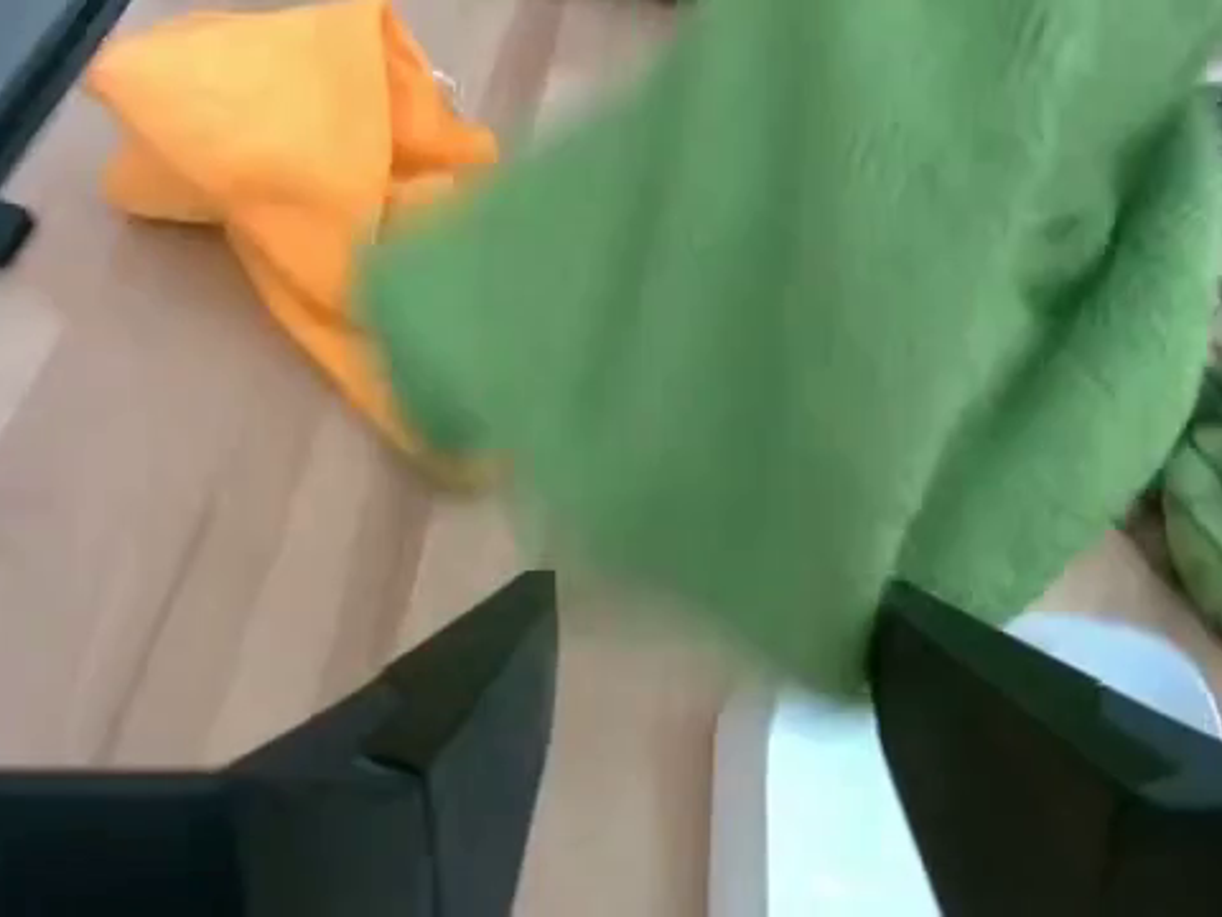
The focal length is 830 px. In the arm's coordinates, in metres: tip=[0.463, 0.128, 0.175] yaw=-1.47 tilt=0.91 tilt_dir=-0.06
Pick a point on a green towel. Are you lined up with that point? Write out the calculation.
Green towel: pixel (803, 317)
Going straight down, the gripper lands at: (712, 611)
Error right in the picture ≈ 0.005 m
Error up in the picture ≈ 0.029 m
Picture right, in the arm's axes = (cos(yaw), sin(yaw)) = (cos(-1.47), sin(-1.47)) = (0.101, -0.995)
Picture up, in the arm's axes = (-sin(yaw), cos(yaw)) = (0.995, 0.101)
Move = error right × picture right + error up × picture up = 0.005 × (0.101, -0.995) + 0.029 × (0.995, 0.101) = (0.029, -0.002) m
Goal = tip + move = (0.463, 0.128) + (0.029, -0.002) = (0.492, 0.126) m
Distance to move = √(0.029² + (-0.002)²) = 0.029 m
Lined up (within 0.02 m)? 0.029 ≥ 0.02, so no
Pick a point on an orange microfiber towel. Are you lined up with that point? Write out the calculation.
Orange microfiber towel: pixel (294, 128)
Going straight down, the gripper lands at: (712, 611)
Error right in the picture ≈ -0.113 m
Error up in the picture ≈ 0.208 m
Picture right, in the arm's axes = (cos(yaw), sin(yaw)) = (cos(-1.47), sin(-1.47)) = (0.101, -0.995)
Picture up, in the arm's axes = (-sin(yaw), cos(yaw)) = (0.995, 0.101)
Move = error right × picture right + error up × picture up = -0.113 × (0.101, -0.995) + 0.208 × (0.995, 0.101) = (0.196, 0.133) m
Goal = tip + move = (0.463, 0.128) + (0.196, 0.133) = (0.659, 0.261) m
Distance to move = √(0.196² + 0.133²) = 0.237 m
Lined up (within 0.02 m)? 0.237 ≥ 0.02, so no
